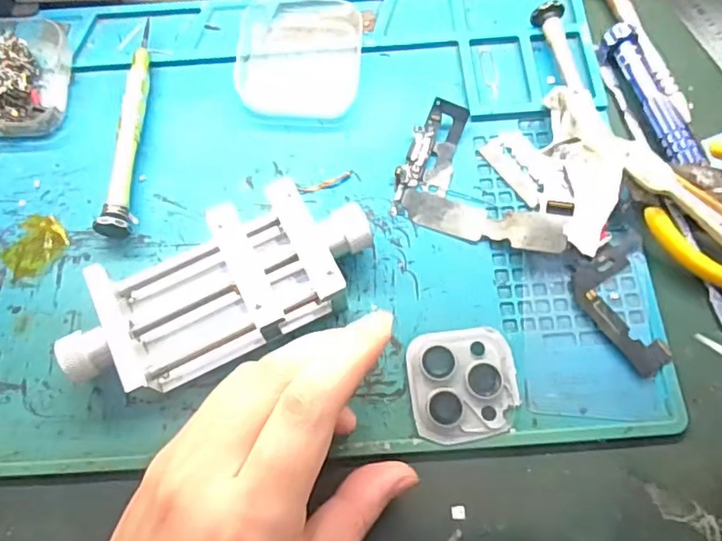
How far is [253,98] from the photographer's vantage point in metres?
0.30

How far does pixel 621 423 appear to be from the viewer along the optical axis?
0.25 meters

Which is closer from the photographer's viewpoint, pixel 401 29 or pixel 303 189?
pixel 303 189

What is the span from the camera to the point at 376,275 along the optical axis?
271mm

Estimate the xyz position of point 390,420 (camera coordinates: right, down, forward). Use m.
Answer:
(0.012, 0.064, 0.248)

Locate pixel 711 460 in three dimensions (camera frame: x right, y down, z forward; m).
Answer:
(0.143, 0.078, 0.243)

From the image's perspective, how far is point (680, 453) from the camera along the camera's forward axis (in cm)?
24.4

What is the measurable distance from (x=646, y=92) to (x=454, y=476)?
21.0 centimetres

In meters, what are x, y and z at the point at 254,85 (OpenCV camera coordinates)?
(-0.055, -0.096, 0.300)

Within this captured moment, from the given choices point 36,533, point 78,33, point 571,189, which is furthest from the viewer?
point 78,33

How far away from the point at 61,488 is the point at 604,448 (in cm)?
22.7

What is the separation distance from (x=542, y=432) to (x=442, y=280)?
78 millimetres

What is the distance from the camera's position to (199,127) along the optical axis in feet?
0.97

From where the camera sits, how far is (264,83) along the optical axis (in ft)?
0.99

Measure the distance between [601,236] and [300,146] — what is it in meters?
0.15

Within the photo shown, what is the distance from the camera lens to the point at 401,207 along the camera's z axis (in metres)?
0.28

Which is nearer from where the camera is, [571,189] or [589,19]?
[571,189]

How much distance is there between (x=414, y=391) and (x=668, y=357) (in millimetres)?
112

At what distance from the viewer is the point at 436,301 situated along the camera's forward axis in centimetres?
26.6

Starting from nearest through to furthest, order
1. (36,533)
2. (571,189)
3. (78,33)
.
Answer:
(36,533), (571,189), (78,33)

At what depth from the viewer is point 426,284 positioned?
10.60 inches

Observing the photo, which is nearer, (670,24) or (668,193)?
(668,193)

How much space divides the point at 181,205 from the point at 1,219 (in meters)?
0.09
